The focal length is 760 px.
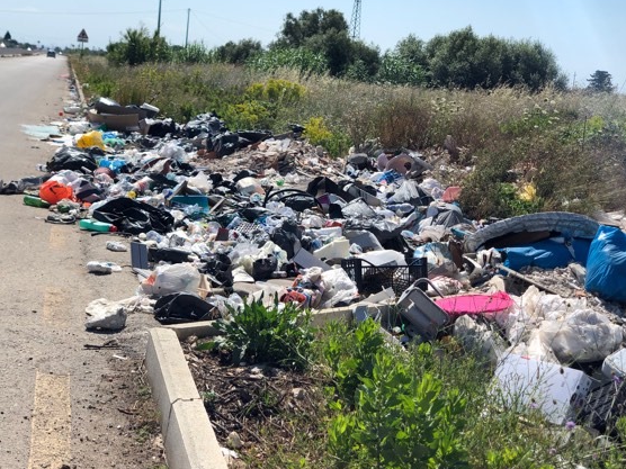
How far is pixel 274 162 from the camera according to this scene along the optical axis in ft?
42.9

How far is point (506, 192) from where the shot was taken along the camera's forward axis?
9.42m

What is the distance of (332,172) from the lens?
1235 cm

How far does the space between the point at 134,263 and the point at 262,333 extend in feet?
10.2

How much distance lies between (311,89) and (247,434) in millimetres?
19359

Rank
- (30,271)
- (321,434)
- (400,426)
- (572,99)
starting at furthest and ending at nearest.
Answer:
(572,99)
(30,271)
(321,434)
(400,426)

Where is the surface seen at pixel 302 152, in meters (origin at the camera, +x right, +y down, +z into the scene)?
(-0.20, -1.50, 13.93)

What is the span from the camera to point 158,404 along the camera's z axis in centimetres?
424

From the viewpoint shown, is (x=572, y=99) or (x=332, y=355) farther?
(x=572, y=99)

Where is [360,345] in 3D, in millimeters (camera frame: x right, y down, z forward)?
(250, 581, 3984)

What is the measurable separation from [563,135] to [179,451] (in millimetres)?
9800

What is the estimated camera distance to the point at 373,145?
13.8 m

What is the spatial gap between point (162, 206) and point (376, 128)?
592cm

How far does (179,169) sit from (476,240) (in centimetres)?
600

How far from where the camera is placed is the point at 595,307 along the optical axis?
6.17 meters

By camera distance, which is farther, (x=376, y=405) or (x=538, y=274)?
(x=538, y=274)

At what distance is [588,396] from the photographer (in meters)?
4.38

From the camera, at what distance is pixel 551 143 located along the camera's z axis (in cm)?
1041

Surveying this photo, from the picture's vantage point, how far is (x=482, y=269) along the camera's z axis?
23.6ft

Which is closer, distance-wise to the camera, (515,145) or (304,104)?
(515,145)

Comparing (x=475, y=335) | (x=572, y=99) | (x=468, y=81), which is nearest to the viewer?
(x=475, y=335)

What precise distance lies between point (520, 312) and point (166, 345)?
2.66m

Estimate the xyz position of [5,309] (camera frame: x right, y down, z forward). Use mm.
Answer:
(-2269, 555, 5664)
